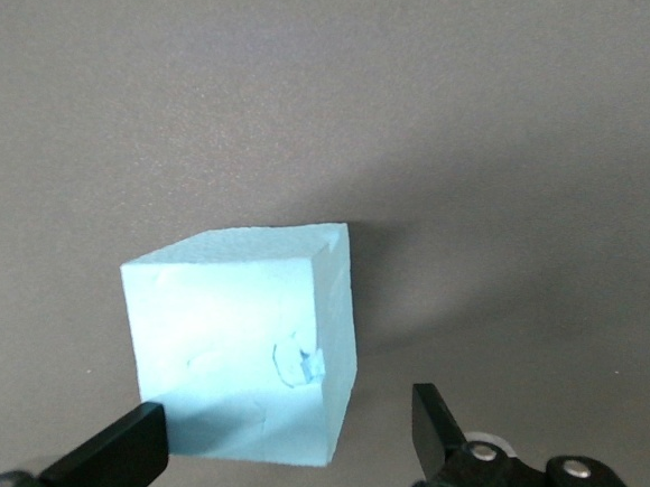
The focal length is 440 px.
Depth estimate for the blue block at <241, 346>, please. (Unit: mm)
121

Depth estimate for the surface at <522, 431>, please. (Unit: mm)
180

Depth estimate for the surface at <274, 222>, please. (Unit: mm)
176

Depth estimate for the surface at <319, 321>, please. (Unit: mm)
120

